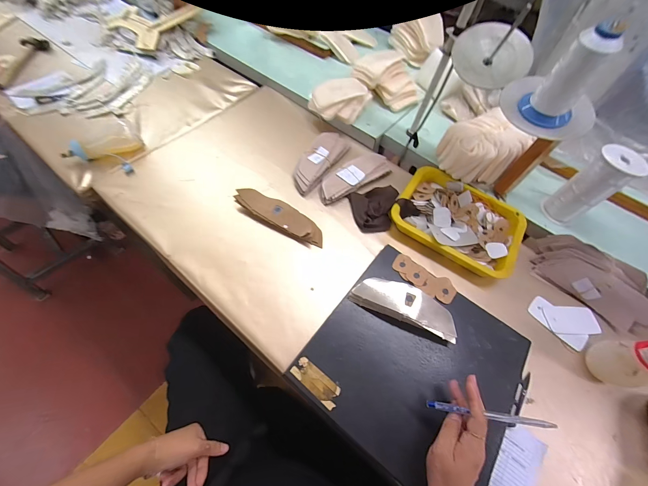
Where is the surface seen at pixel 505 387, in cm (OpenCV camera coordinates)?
(29.1, 23.3, 44.5)

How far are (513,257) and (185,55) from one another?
3.375ft

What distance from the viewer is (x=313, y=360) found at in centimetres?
44.2

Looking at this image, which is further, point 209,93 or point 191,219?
point 209,93

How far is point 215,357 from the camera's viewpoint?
57.0cm

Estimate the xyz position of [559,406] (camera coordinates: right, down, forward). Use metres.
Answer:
(0.387, 0.269, 0.456)

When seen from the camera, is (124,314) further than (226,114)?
Yes

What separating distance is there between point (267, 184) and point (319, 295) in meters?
0.285

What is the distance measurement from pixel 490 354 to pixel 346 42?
0.932 metres

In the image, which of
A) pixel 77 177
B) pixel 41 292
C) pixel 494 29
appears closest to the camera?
pixel 494 29

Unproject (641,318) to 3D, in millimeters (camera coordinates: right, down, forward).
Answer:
(572, 135, 498)

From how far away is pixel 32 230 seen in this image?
1.256 metres

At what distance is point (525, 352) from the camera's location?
0.472m

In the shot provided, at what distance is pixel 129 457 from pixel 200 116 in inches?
27.88

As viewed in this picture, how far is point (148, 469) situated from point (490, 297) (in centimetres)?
62.2

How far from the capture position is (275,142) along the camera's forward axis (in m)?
0.702

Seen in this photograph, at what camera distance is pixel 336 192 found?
607 millimetres

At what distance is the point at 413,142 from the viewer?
0.677 meters

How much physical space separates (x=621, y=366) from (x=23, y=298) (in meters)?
1.929

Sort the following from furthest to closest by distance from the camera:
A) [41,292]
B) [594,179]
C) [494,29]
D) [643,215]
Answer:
[41,292]
[643,215]
[594,179]
[494,29]

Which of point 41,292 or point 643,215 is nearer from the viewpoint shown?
point 643,215

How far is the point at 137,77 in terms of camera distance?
778mm

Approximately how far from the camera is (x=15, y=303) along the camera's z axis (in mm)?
1191
